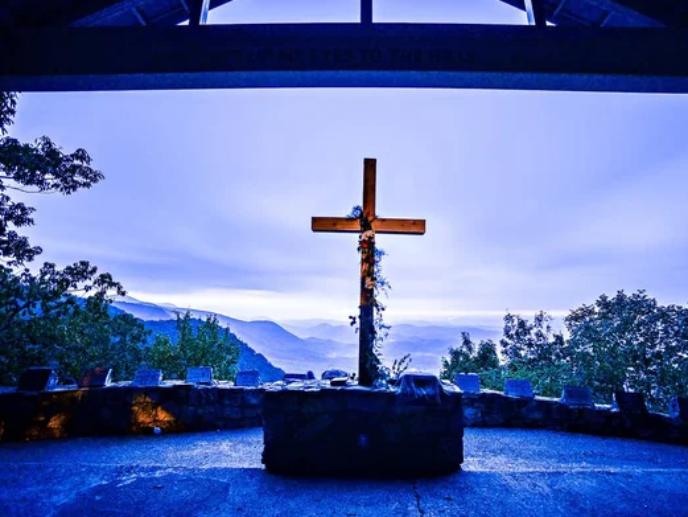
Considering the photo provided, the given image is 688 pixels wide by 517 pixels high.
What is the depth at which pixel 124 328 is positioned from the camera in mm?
10327

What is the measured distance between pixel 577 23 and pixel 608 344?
9.29 m

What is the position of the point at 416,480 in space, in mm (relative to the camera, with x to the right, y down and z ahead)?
(551, 1650, 2489)

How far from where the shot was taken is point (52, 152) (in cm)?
548

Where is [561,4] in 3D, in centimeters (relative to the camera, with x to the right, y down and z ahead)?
(162, -187, 240)

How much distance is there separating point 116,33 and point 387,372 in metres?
3.25

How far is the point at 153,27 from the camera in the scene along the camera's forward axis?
240 cm

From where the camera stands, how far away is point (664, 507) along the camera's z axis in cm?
197

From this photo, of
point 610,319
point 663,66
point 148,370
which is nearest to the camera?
point 663,66

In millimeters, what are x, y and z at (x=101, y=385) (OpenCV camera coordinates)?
(-2992, 1575, 4397)

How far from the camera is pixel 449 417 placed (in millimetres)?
2669

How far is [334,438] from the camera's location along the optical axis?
8.80 ft

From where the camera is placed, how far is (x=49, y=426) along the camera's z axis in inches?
164

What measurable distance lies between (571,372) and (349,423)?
9368 millimetres

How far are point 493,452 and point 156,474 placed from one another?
122 inches

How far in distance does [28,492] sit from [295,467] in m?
1.74

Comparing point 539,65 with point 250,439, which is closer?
point 539,65

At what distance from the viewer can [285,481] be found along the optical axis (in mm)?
2507

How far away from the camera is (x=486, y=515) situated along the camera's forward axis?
1951 mm

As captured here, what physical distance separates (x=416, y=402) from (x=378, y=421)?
13.2 inches

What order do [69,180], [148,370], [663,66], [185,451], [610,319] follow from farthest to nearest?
1. [610,319]
2. [69,180]
3. [148,370]
4. [185,451]
5. [663,66]

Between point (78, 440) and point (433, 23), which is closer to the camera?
point (433, 23)

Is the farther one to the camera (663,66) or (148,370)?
(148,370)
